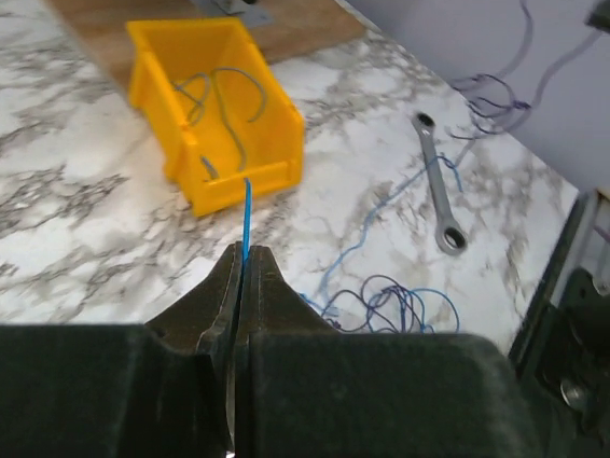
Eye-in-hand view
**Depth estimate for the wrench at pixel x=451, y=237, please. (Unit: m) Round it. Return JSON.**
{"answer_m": 0.49}

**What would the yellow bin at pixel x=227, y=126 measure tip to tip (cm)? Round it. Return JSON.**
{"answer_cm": 18}

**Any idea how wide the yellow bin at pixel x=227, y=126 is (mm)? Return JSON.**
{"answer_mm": 125}

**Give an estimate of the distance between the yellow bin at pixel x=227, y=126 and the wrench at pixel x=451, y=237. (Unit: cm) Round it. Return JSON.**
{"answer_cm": 29}

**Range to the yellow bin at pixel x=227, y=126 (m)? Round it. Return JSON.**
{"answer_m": 0.46}

